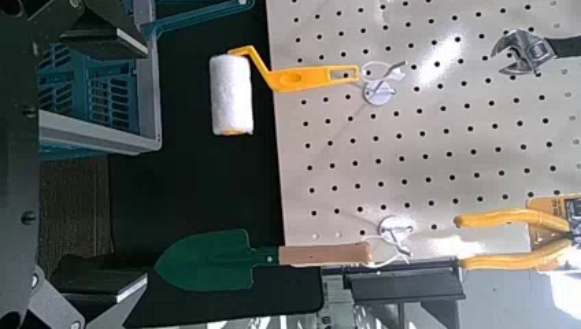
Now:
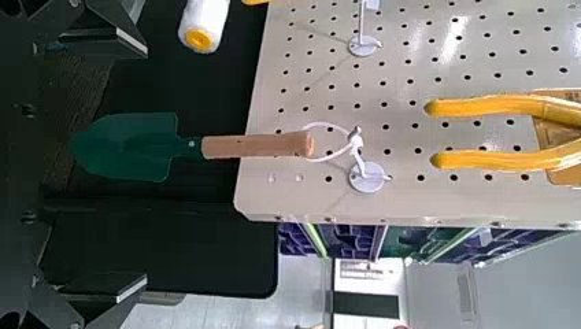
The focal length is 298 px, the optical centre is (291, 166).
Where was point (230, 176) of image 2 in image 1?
[273, 228]
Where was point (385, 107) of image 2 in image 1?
[403, 162]
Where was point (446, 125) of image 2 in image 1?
[452, 177]
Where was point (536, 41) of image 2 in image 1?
[528, 89]
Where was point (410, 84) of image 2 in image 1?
[422, 136]
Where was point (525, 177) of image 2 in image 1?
hidden
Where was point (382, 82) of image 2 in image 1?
[398, 135]
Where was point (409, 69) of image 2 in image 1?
[420, 119]
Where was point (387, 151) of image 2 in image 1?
[406, 205]
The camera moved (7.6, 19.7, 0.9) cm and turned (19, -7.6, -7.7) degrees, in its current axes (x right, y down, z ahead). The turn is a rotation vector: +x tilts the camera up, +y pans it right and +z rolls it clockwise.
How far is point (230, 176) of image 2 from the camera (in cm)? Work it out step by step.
Match in image 1: (273, 228)
Lens distortion: small
Without the rotation = (273, 228) rotated by (-19, 7.6, 7.7) degrees = (297, 342)
Parallax in y = 342 - 176 = 166 px
Pixels from centre = 342 - 166 = 176 px
Depth = (focal length * move down - pixels from centre * move ahead) / parallax = (298 * 19.7 - 176 * 0.9) / 166 = (5870.6 - 158.4) / 166 = 5712.2 / 166 = 34.4 cm
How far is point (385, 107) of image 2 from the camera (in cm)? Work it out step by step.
Match in image 1: (403, 162)
Lens distortion: small
Without the rotation = (403, 162) rotated by (-19, 7.6, 7.7) degrees = (452, 288)
Parallax in y = 288 - 107 = 181 px
Pixels from centre = 288 - 166 = 122 px
Depth = (focal length * move down - pixels from centre * move ahead) / parallax = (298 * 19.7 - 122 * 0.9) / 181 = (5870.6 - 109.8) / 181 = 5760.8 / 181 = 31.8 cm
